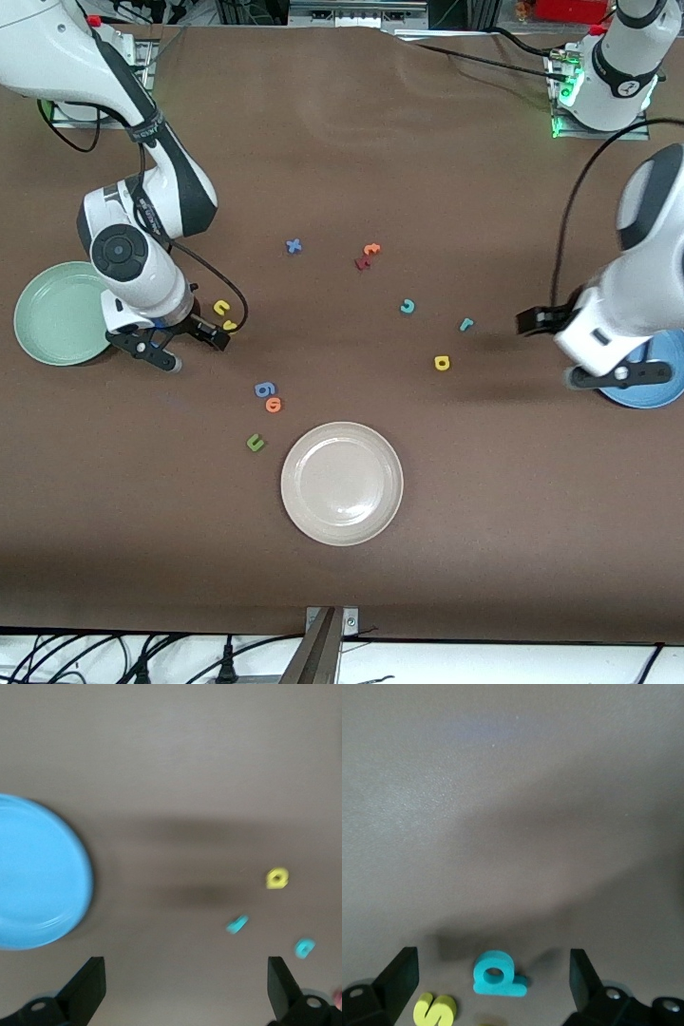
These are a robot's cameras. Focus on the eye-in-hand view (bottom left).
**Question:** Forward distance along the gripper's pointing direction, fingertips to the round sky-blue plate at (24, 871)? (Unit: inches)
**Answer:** Around 7.5 in to go.

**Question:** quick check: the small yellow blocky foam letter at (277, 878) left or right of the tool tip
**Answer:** It's right for the small yellow blocky foam letter at (277, 878).

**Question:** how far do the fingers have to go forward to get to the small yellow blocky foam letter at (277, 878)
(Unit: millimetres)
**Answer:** The small yellow blocky foam letter at (277, 878) is 217 mm ahead.

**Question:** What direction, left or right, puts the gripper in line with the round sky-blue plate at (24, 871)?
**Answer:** I'm going with left.

